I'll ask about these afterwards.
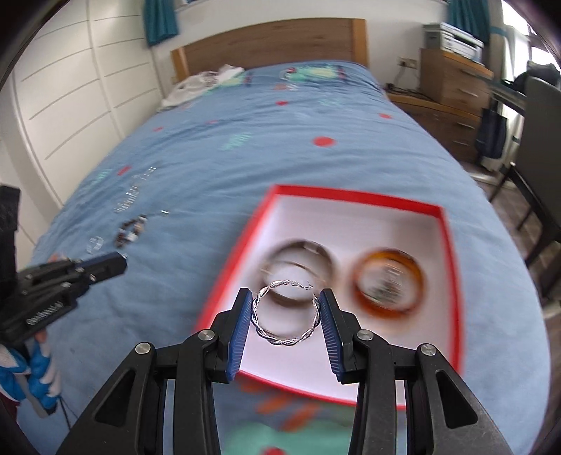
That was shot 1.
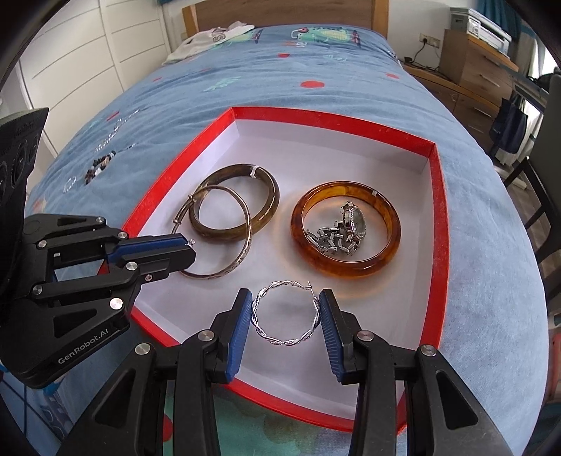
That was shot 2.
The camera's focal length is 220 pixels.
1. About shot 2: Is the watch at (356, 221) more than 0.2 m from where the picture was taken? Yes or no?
no
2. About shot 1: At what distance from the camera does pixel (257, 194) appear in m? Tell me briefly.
Measured from the camera, pixel (257, 194) is 0.305 m away.
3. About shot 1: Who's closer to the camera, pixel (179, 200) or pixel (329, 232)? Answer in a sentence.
Between pixel (179, 200) and pixel (329, 232), the one more in the foreground is pixel (329, 232).
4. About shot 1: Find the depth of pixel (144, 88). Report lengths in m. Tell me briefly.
The distance between the lens and pixel (144, 88) is 1.233 m.
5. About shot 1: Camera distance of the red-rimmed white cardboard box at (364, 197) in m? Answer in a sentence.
The estimated depth of the red-rimmed white cardboard box at (364, 197) from the camera is 0.228 m.
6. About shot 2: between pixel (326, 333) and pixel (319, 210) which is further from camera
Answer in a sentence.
Measured from the camera, the farther of pixel (326, 333) and pixel (319, 210) is pixel (319, 210).
